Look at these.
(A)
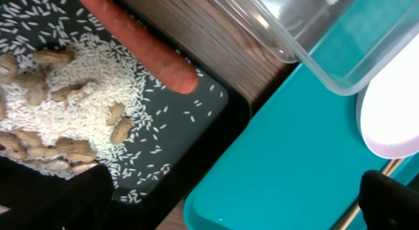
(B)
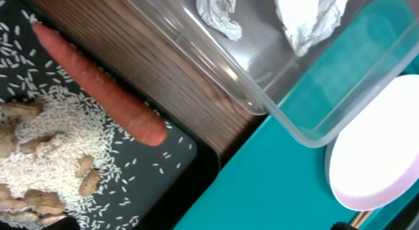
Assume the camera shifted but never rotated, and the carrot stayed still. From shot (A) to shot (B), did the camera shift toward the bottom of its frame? no
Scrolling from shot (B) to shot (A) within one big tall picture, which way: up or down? down
